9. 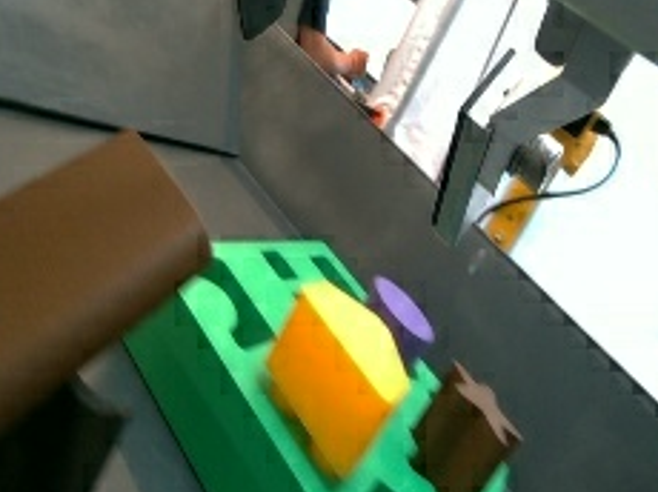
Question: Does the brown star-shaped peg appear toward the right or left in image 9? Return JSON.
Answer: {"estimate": "right"}

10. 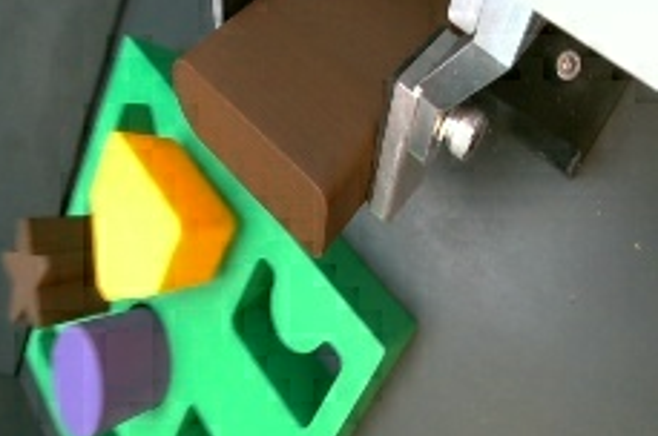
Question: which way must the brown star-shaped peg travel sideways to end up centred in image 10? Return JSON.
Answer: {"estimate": "right"}

